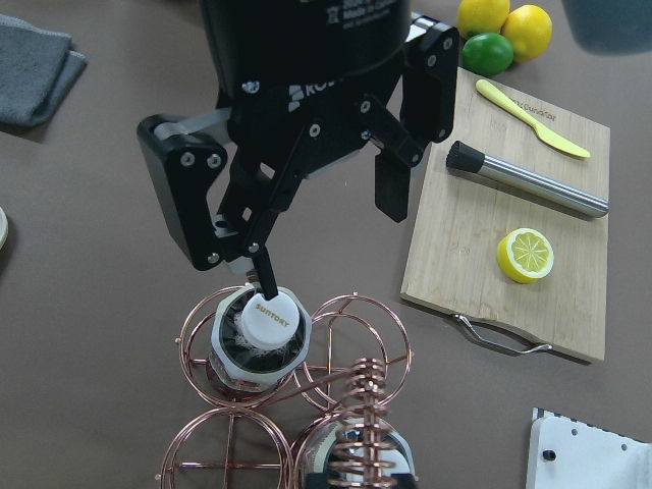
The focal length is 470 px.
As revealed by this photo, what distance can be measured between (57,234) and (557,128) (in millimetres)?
611

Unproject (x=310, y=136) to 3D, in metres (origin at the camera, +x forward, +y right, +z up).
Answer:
(0.198, -0.007, 0.046)

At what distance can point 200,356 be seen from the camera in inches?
17.43

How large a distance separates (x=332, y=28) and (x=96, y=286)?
14.75 inches

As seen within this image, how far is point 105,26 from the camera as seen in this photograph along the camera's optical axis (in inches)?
21.43

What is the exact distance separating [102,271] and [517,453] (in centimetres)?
44.7

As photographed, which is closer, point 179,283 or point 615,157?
point 179,283

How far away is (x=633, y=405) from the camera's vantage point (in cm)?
52.6

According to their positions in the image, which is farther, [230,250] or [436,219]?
[436,219]

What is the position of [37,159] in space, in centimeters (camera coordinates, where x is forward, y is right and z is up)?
(47.3, -29.0, 8.8)

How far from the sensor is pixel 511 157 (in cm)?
59.7

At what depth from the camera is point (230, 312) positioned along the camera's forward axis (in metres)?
0.328

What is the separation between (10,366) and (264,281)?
0.295m

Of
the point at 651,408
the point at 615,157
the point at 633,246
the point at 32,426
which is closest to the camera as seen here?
the point at 32,426

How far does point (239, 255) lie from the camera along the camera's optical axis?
0.224 meters

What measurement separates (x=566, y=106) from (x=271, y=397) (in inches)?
22.25

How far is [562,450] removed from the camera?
47.5 centimetres

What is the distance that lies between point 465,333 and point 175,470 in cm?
31.4

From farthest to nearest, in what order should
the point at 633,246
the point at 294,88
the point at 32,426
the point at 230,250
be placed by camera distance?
the point at 633,246, the point at 32,426, the point at 230,250, the point at 294,88

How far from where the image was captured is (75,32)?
1.750ft

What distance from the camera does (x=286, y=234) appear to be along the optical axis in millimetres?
505

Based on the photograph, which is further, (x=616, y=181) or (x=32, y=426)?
(x=616, y=181)

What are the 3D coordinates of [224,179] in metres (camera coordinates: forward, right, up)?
(0.511, -0.110, 0.073)
